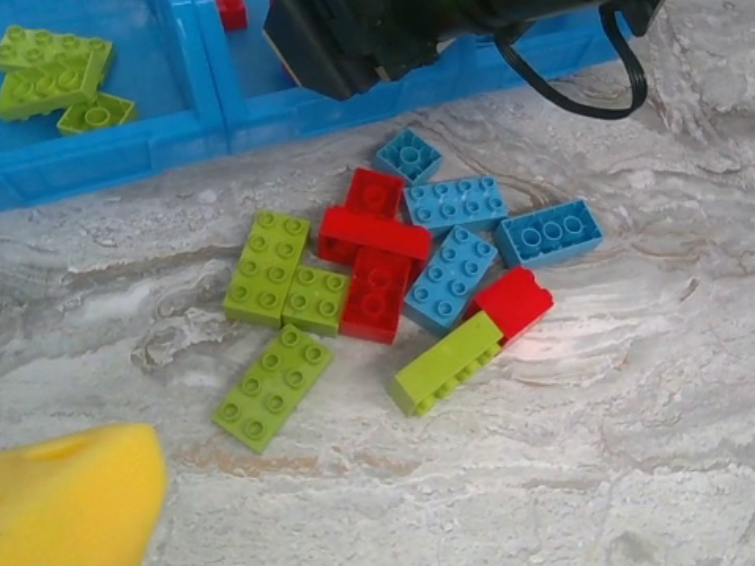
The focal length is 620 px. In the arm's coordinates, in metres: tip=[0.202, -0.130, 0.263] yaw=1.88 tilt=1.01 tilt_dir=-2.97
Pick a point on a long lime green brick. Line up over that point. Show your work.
Long lime green brick: pixel (292, 360)
Going straight down, the gripper lands at: (360, 557)
Error right in the image ≈ -0.045 m
Error up in the image ≈ 0.094 m
Image right, in the arm's axes = (cos(yaw), sin(yaw)) = (cos(1.88), sin(1.88)) = (-0.304, 0.953)
Image up, in the arm's axes = (-sin(yaw), cos(yaw)) = (-0.953, -0.304)
Move = error right × image right + error up × image up = -0.045 × (-0.304, 0.953) + 0.094 × (-0.953, -0.304) = (-0.076, -0.071) m
Goal = tip + move = (0.202, -0.130) + (-0.076, -0.071) = (0.126, -0.201) m
Length of the move = √((-0.076)² + (-0.071)²) = 0.104 m
Lined up before the move (within 0.02 m)? 0.104 ≥ 0.02, so no
